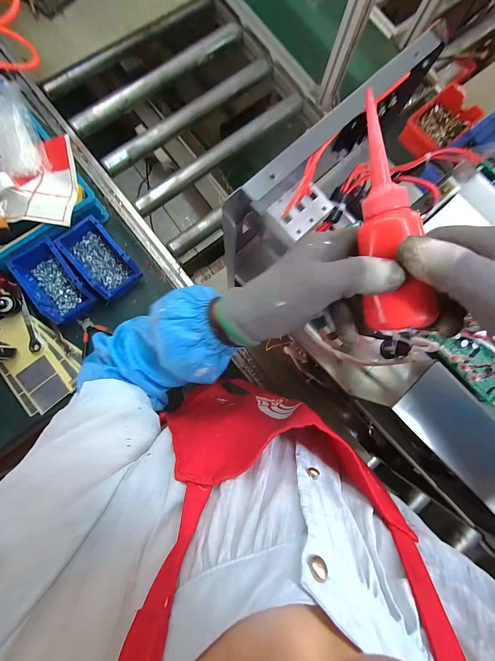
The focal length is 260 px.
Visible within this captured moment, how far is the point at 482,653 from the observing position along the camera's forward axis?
129mm

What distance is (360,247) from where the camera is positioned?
0.655ft

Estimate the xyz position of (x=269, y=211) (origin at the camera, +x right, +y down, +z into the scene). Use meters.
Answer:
(0.022, -0.116, 0.251)

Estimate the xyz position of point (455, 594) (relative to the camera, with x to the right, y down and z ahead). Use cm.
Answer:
(12.8, 16.3, 15.9)

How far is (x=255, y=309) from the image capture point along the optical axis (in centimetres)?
20.4

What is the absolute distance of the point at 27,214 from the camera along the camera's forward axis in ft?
1.773

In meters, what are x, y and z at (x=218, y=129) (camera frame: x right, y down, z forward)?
(-0.161, -1.126, 1.442)

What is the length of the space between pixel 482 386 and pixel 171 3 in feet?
4.335

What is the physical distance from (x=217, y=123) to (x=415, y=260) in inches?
66.77

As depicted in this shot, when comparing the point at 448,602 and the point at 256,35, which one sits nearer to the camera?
the point at 448,602

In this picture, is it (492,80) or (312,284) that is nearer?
(312,284)

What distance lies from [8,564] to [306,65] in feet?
3.808

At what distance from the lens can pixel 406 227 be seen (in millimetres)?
180

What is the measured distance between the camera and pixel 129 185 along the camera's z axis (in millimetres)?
1214

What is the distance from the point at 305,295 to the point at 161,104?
4.382 feet

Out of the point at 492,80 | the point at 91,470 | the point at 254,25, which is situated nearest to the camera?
the point at 91,470

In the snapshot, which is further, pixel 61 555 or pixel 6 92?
pixel 6 92

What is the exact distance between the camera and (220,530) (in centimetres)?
15.8

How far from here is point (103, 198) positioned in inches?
26.10

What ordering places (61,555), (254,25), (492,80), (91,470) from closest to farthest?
(61,555)
(91,470)
(254,25)
(492,80)

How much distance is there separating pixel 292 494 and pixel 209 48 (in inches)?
45.53

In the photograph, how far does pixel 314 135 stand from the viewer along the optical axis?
0.234m

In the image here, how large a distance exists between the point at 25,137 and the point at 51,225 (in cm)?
20.8
